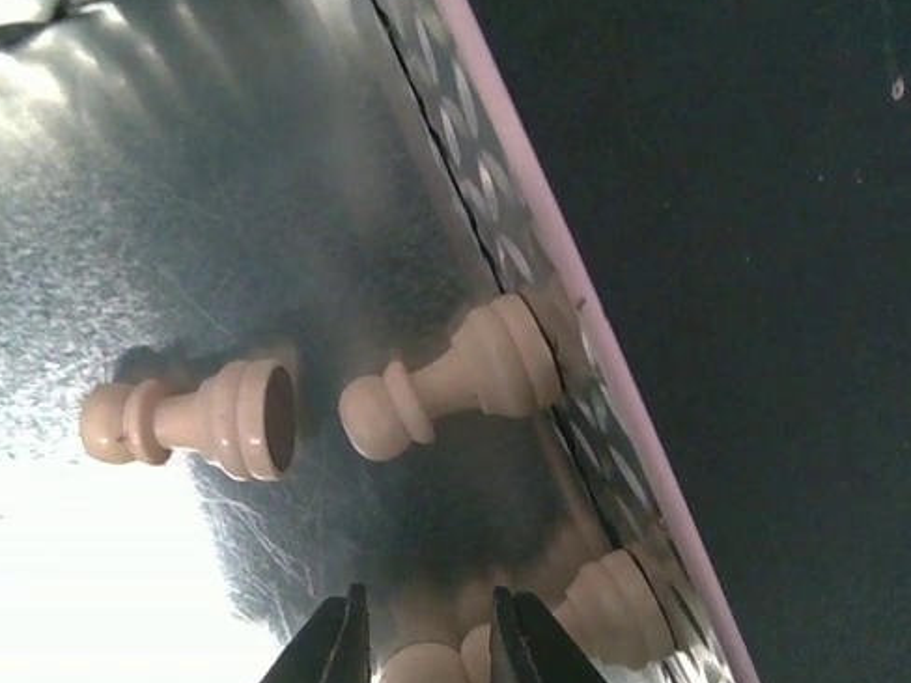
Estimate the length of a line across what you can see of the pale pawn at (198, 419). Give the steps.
True size: about 2.9 cm
Endpoints: (81, 419), (294, 419)
Size in the image = 294 - 81 = 213 px
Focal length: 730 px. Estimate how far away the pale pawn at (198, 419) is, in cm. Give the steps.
Depth = focal length * true size / size in the image = 730 * 2.9 / 213 = 9.9 cm
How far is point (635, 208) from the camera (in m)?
0.108
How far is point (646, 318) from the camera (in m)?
0.110
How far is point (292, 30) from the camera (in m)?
0.100
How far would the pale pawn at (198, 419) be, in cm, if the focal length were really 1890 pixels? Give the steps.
Depth = focal length * true size / size in the image = 1890 * 2.9 / 213 = 25.7 cm
